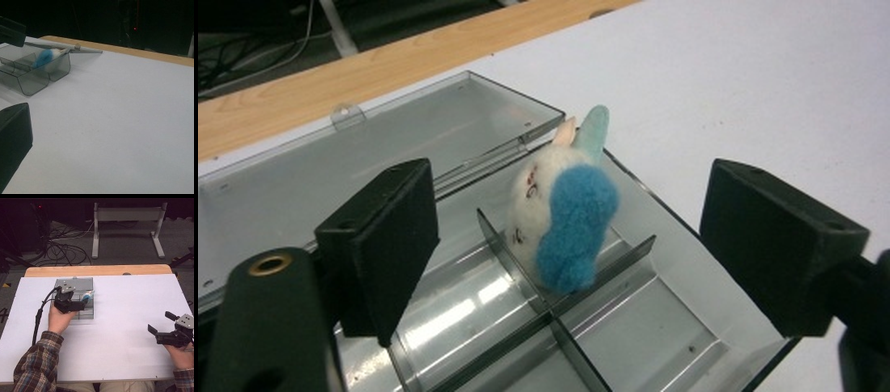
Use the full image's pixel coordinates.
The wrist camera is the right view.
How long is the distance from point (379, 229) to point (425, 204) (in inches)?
0.93

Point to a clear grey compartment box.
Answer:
(656,327)

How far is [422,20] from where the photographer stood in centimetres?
161.5

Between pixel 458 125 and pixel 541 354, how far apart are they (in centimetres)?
15.7

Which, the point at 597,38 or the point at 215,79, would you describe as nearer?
the point at 597,38

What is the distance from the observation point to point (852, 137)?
9.49 inches

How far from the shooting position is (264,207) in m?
0.20

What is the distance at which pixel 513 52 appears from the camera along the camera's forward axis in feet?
0.97

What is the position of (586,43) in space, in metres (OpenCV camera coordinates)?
(0.038, -0.134, 0.309)

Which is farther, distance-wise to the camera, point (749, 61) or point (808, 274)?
point (749, 61)

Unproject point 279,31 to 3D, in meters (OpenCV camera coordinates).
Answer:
(-1.095, -0.679, 1.450)

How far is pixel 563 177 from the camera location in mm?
144

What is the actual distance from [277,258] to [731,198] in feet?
0.34

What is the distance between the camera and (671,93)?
0.878 feet

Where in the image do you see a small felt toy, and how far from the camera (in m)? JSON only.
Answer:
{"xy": [557, 214], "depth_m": 0.142}

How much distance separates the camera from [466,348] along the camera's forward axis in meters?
0.15

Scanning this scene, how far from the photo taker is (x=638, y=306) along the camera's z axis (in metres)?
0.17

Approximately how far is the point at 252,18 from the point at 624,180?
1.74m

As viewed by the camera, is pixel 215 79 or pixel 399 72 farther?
pixel 215 79
